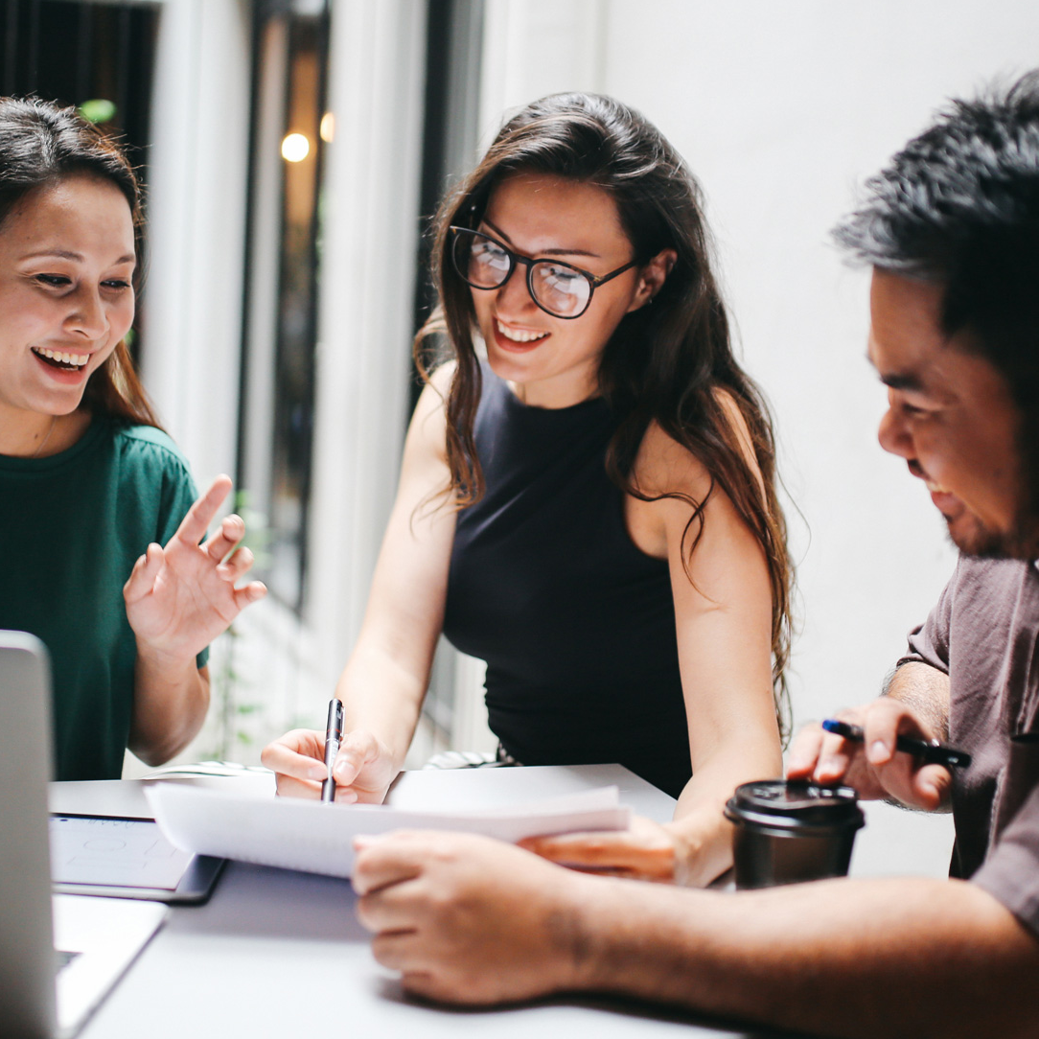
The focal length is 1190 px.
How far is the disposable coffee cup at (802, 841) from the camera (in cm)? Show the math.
Edge pixels: (725, 815), (864, 815)
Real span ≈ 11.0 cm
Span in pixels = 864 − 725 = 139 px
Distance from the camera = focal length × real span / span in pixels = 1190 × 11.0 / 139 = 94.2 cm
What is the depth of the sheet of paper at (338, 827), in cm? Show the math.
Edge pixels: (157, 824), (628, 827)
Real span ≈ 39.0 cm
Span in pixels = √((628 − 157)² + (827 − 824)²) = 471 px
Distance from the camera = focal length × real span / span in pixels = 1190 × 39.0 / 471 = 98.5 cm
